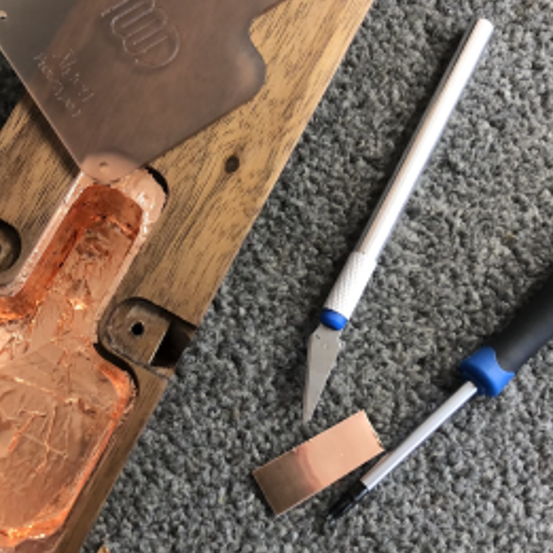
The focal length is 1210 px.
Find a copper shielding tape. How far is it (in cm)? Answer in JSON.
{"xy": [318, 462], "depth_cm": 39.7}
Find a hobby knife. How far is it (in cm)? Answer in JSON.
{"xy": [388, 215], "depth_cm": 40.2}
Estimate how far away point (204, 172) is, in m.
0.357
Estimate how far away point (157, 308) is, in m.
0.352
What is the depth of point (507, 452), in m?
0.404
